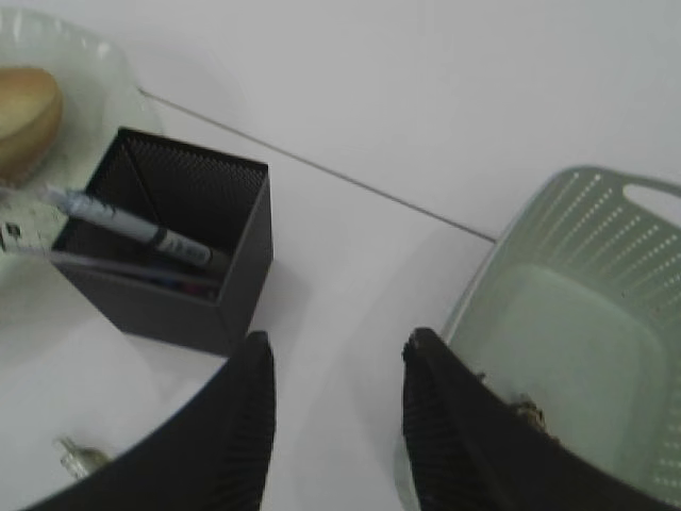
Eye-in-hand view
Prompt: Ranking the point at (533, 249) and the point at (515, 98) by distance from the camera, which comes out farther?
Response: point at (515, 98)

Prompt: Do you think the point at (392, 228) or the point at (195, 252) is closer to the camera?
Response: point at (195, 252)

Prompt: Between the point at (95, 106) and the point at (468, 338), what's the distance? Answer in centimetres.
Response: 29.5

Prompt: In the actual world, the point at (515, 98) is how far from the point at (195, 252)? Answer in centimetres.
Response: 29.6

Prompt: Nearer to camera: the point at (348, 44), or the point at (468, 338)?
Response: point at (468, 338)

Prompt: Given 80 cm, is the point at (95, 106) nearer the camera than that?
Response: yes

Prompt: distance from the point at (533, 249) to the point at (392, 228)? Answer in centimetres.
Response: 9.3

